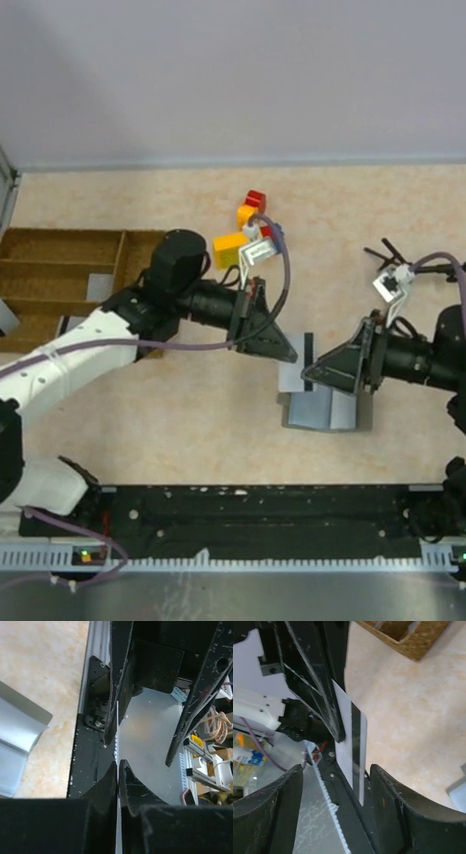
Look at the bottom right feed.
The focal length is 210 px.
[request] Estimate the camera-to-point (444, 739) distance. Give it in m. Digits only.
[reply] 0.339
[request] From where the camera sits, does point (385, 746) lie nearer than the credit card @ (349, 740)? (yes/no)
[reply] No
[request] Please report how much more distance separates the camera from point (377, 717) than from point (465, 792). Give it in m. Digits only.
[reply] 0.187
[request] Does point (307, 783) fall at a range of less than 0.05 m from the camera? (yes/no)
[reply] No
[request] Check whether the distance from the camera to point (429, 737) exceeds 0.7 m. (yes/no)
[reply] No
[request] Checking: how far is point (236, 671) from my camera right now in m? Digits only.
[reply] 0.689
